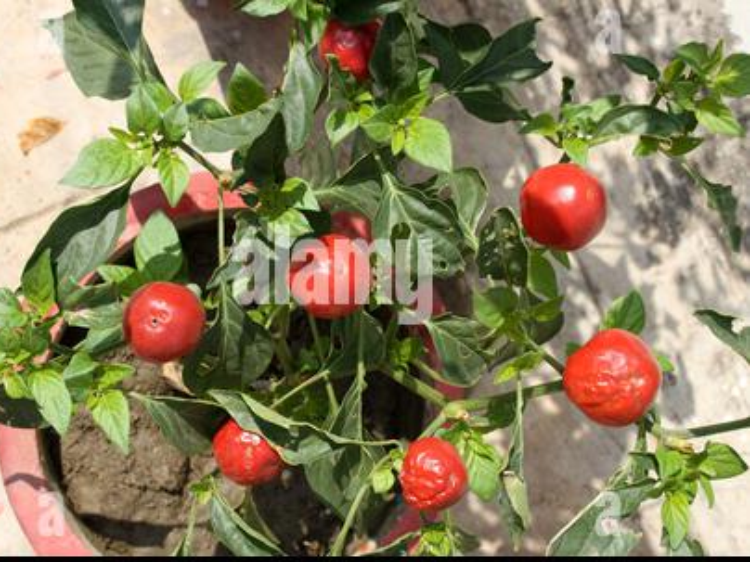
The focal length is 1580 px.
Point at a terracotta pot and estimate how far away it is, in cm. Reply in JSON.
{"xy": [30, 447], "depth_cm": 96.4}
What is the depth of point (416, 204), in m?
0.791
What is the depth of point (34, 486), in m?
0.968
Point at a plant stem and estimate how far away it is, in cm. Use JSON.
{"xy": [509, 395], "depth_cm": 84.8}
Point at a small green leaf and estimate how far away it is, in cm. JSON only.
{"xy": [299, 97], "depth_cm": 76.6}
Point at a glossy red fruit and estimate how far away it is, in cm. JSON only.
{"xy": [613, 379], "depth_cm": 76.3}
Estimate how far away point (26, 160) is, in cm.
110.5
